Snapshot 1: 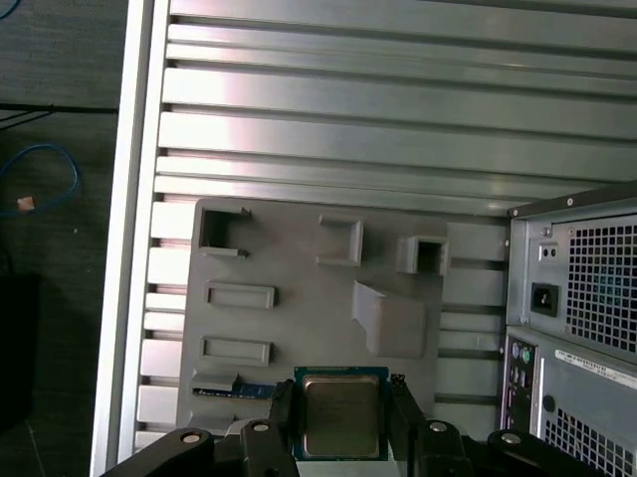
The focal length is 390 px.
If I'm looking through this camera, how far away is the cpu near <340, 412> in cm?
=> 15.1 cm.
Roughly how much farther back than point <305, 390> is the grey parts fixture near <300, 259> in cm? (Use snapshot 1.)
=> 18.9 cm.
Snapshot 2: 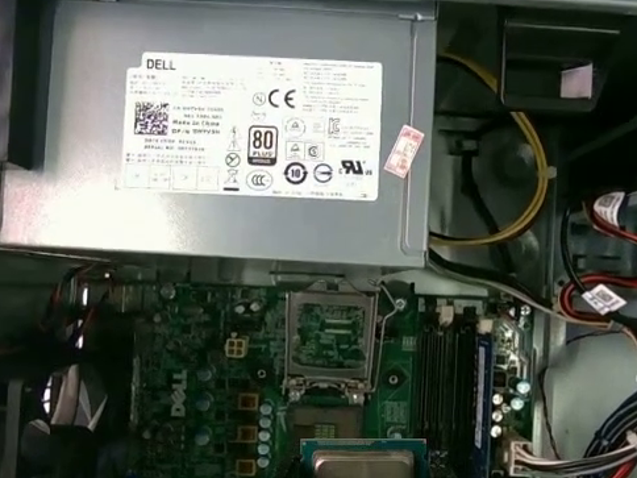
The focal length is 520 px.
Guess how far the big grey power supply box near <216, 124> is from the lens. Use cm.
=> 16.2 cm.
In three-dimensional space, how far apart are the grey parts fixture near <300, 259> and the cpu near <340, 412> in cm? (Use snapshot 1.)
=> 19.7 cm.
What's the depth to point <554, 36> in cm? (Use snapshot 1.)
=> 35.7 cm.
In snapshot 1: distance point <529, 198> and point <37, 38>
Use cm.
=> 149.3 cm.
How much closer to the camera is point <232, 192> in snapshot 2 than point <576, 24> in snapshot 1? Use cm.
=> 19.7 cm.
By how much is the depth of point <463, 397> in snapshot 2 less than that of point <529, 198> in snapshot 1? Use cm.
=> 6.4 cm.
